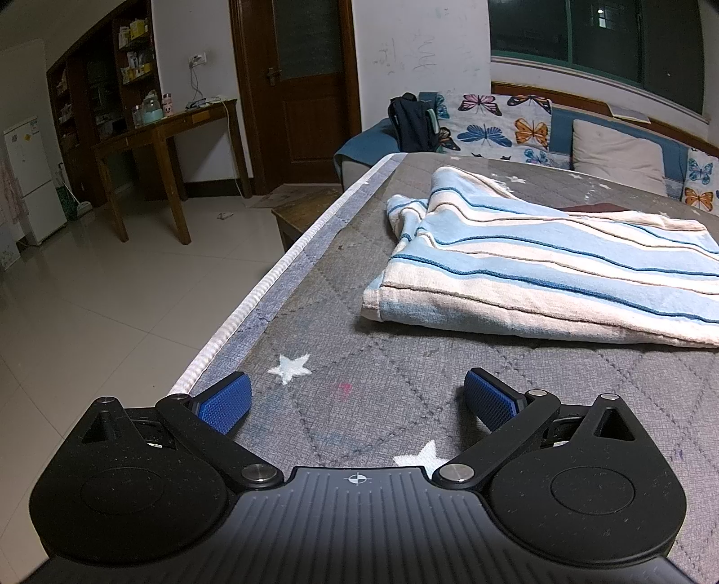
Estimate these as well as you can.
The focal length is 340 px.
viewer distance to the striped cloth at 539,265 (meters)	0.20
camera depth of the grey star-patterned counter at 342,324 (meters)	0.20
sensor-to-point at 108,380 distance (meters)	0.99
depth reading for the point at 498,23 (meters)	1.67
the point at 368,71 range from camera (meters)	1.68
